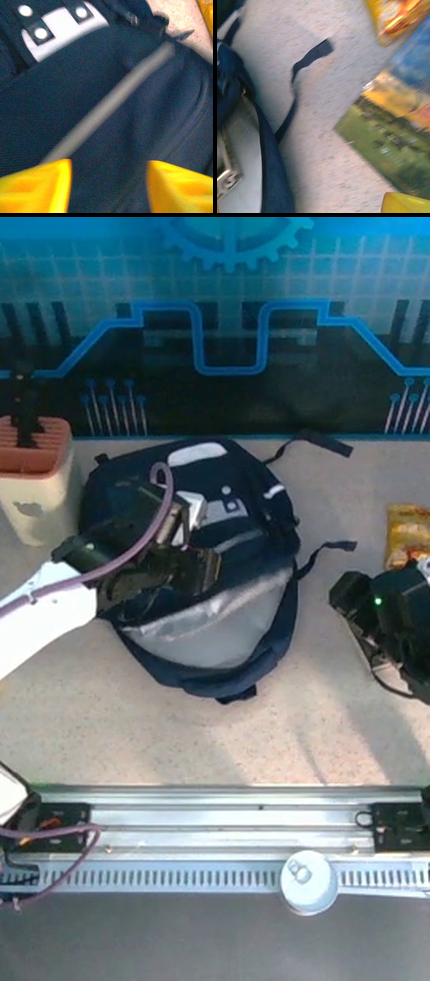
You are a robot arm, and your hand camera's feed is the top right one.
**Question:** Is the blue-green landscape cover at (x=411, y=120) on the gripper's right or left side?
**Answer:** Right

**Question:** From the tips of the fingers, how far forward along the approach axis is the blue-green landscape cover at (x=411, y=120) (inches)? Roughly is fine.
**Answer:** About 5 in

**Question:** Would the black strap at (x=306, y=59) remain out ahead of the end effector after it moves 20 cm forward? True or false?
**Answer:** True

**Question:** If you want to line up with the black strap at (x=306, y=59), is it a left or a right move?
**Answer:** Right

